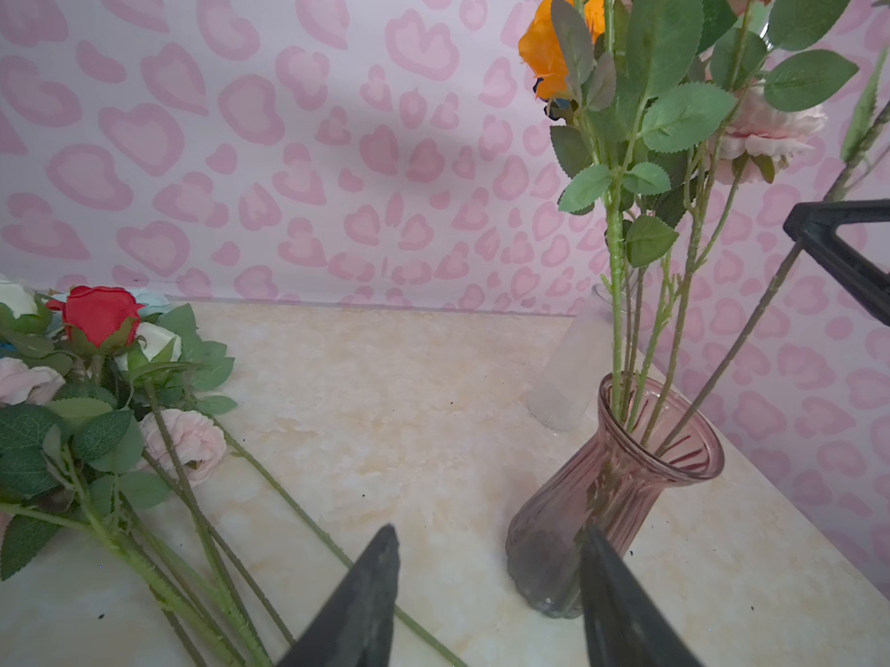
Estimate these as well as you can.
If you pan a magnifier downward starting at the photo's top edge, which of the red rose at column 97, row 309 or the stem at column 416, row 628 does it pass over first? the red rose
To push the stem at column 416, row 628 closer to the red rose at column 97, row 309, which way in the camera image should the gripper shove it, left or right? left
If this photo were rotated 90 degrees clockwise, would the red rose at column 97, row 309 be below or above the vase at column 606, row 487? above
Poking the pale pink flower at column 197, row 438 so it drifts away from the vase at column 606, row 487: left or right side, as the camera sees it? right
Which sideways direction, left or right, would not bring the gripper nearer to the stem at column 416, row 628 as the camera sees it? right
